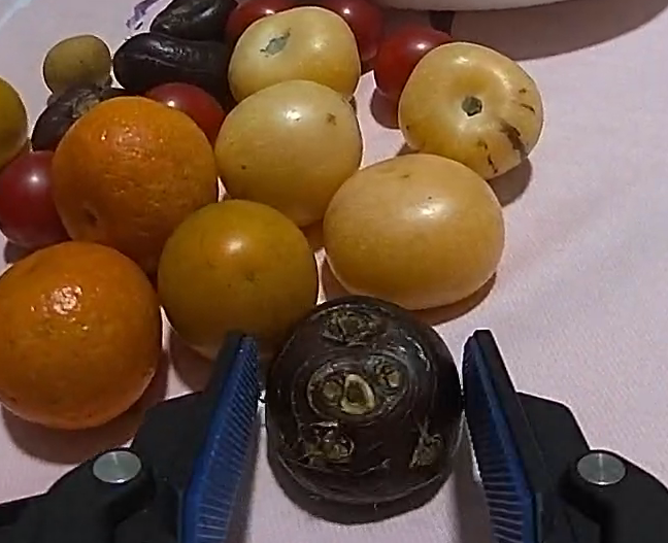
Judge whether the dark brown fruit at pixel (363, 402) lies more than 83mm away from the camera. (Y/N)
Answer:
Y
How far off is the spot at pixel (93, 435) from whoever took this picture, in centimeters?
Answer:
14.2cm
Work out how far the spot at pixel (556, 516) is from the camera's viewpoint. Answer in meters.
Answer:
0.074m
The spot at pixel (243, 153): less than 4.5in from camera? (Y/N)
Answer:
N
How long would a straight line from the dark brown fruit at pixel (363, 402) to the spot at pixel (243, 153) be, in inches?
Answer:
3.0in
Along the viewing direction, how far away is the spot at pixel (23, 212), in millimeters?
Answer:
169mm
